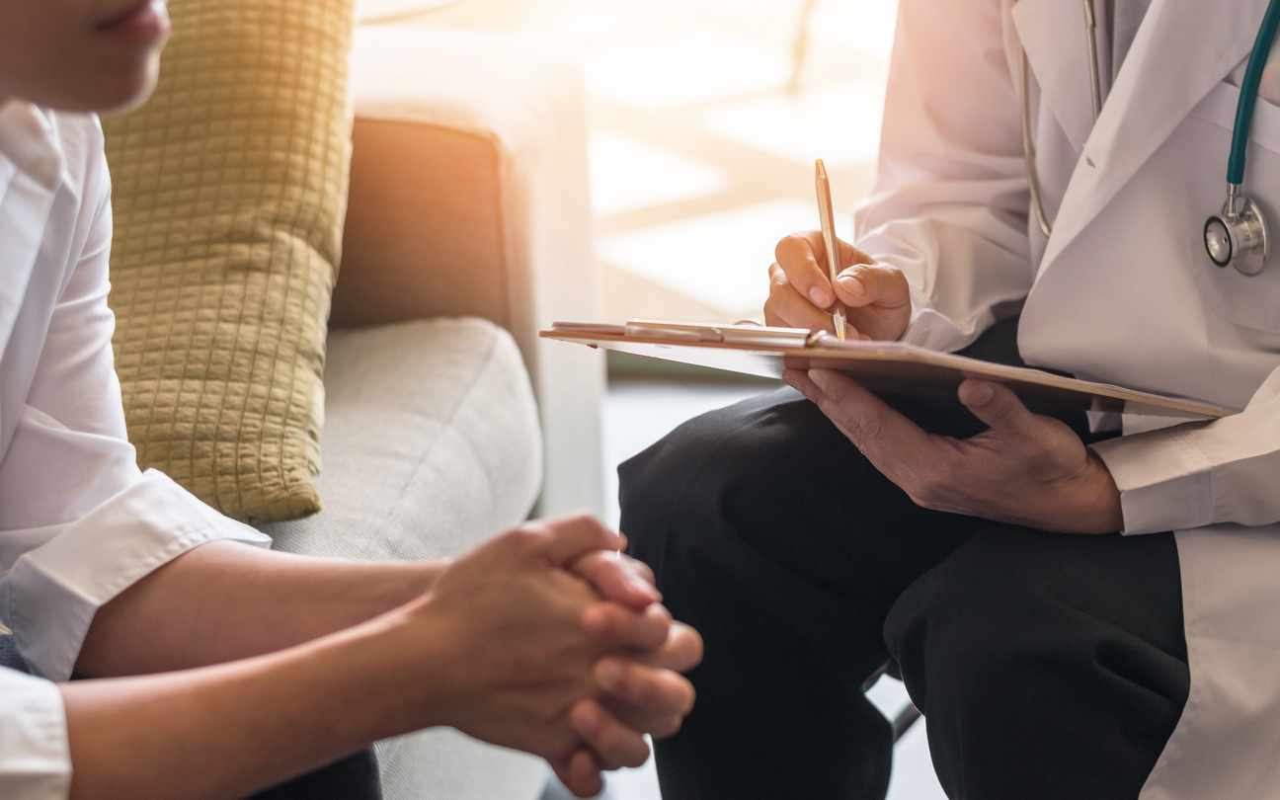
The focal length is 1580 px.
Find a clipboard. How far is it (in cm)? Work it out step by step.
Position in the image: (863, 366)
Opposite edges: (545, 331), (1232, 412)
Size in the image = √((1232 − 545)² + (412 − 331)²) = 692 px
True size ≈ 30.3 cm
Distance = focal length × true size ÷ size in the image = 1580 × 30.3 ÷ 692 = 69.2 cm
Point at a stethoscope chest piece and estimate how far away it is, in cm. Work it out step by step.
Position in the image: (1238, 234)
Opposite edges: (1233, 185), (1243, 274)
Size in the image = √((1243 − 1233)² + (274 − 185)²) = 90 px
True size ≈ 4.4 cm
Distance = focal length × true size ÷ size in the image = 1580 × 4.4 ÷ 90 = 77.2 cm
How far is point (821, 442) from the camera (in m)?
0.844
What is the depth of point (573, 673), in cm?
63.7
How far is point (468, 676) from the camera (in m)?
0.628
